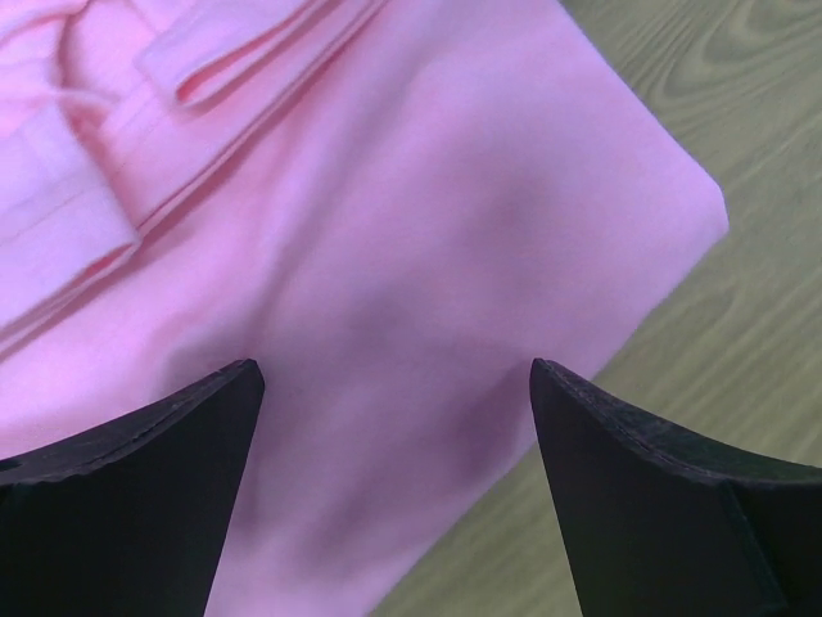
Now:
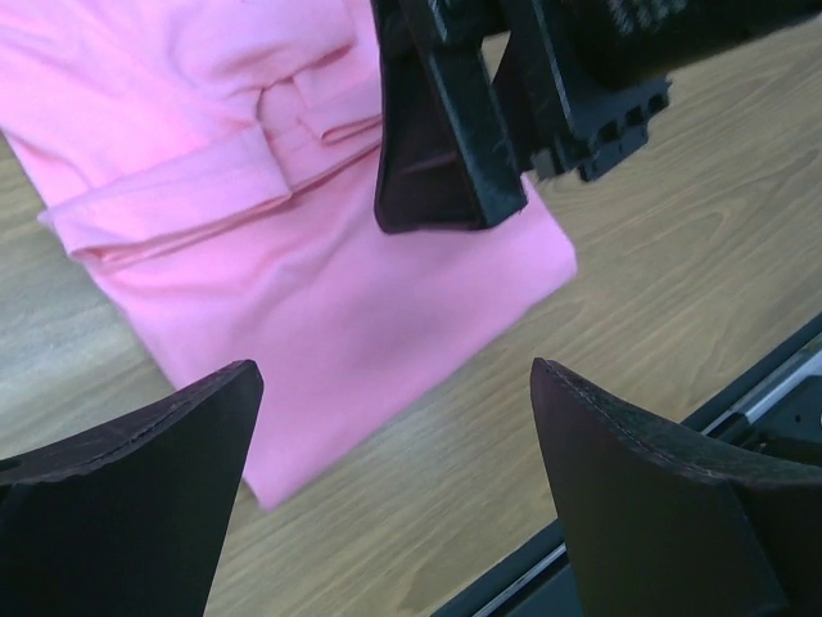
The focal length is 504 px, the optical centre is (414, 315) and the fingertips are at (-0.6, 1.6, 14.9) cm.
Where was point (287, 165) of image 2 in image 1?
[129, 174]
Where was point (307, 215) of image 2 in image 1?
[194, 257]
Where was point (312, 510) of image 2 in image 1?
out of view
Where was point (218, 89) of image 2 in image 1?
out of view
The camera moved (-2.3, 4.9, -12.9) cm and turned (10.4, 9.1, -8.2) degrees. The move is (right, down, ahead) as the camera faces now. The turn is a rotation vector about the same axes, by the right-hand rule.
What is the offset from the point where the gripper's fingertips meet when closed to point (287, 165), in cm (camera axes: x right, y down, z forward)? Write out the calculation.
Match in image 1: (129, 174)
Lens distortion: small
Without the rotation = (129, 174) rotated by (-10.4, -9.1, 8.2) degrees = (47, 212)
Parallax in x = 47 - 287 = -240 px
Pixels from centre = 47 - 414 = -367 px
Depth = (focal length * move right - pixels from centre * move ahead) / parallax = (504 * (-2.3) - (-367) * (-12.9)) / (-240) = (-1159.2 - 4734.3) / (-240) = -5893.5 / (-240) = 24.6 cm
Right of the camera = (x - centre x) * depth / focal length = (287 - 414) * 24.6 / 504 = -6.2 cm
Down from the camera = (y - centre y) * depth / focal length = (165 - 315) * 24.6 / 504 = -7.3 cm
Offset = (right, down, depth) - fingertips = (-6.2, -7.3, 24.6) - (-0.6, 1.6, 14.9) = (-5.6, -8.9, 9.7) cm
Is that point where the fingertips would close? no
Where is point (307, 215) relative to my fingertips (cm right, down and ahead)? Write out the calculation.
Match in image 1: (194, 257)
Lens distortion: small
Without the rotation = (194, 257) rotated by (-10.4, -9.1, 8.2) degrees = (99, 308)
Parallax in x = 99 - 307 = -208 px
Pixels from centre = 99 - 414 = -315 px
Depth = (focal length * move right - pixels from centre * move ahead) / parallax = (504 * (-2.3) - (-315) * (-12.9)) / (-208) = (-1159.2 - 4063.5) / (-208) = -5222.7 / (-208) = 25.1 cm
Right of the camera = (x - centre x) * depth / focal length = (307 - 414) * 25.1 / 504 = -5.3 cm
Down from the camera = (y - centre y) * depth / focal length = (215 - 315) * 25.1 / 504 = -5.0 cm
Offset = (right, down, depth) - fingertips = (-5.3, -5.0, 25.1) - (-0.6, 1.6, 14.9) = (-4.7, -6.6, 10.2) cm
Is that point where the fingertips would close? no
